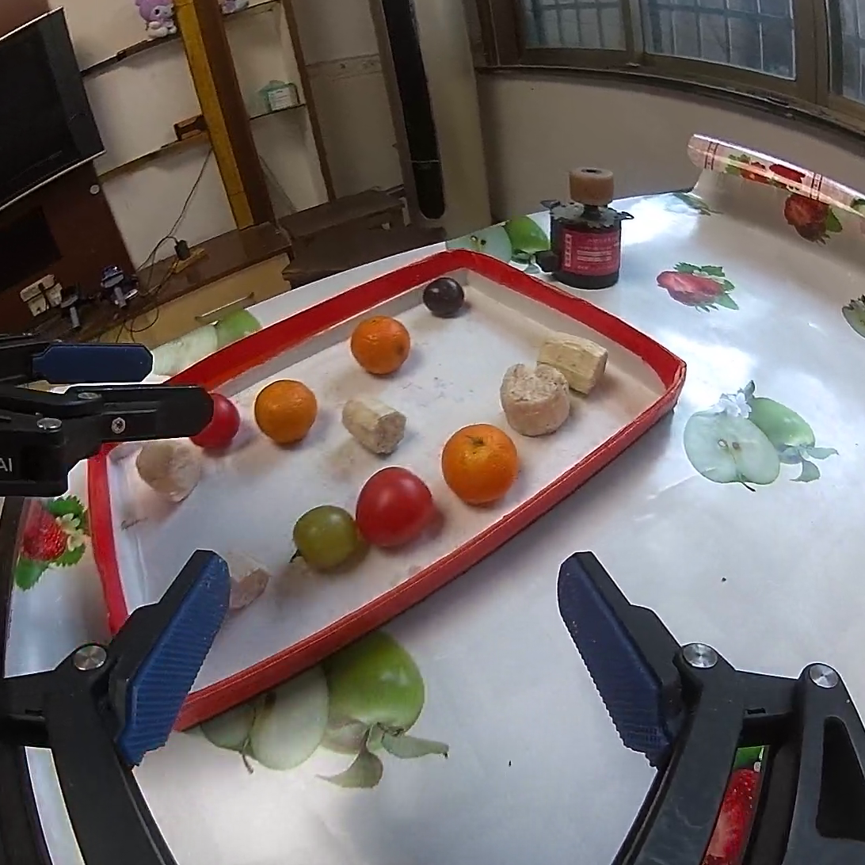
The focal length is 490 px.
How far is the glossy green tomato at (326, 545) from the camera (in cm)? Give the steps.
Actual size: about 2.9 cm
Edges: (309, 511), (339, 571)
Size in the image = sqrt((339 - 309)^2 + (571 - 511)^2) = 67 px
Distance = focal length * actual size / size in the image = 490 * 2.9 / 67 = 21.2 cm
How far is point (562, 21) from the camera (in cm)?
138.4
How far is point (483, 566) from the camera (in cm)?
19.7
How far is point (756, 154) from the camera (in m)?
0.34
